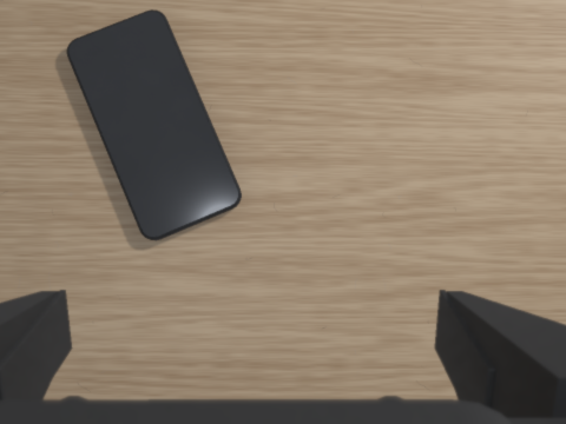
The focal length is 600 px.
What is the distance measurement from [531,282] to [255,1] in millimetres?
269

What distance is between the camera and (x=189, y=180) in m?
0.391

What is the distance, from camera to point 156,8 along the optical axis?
0.411m

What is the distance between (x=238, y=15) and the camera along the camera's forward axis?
1.355 ft

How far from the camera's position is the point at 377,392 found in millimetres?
390

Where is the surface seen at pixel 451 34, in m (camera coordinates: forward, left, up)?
(0.419, -0.118, 0.124)

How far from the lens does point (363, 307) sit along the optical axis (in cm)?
39.5

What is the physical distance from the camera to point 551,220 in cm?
40.8

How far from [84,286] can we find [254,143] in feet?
0.479

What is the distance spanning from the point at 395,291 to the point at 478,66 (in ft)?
0.550

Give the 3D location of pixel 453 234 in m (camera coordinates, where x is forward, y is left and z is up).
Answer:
(0.403, -0.115, -0.016)

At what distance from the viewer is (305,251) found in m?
0.398

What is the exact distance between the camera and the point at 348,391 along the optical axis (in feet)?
1.276

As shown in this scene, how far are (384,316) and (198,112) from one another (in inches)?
7.20
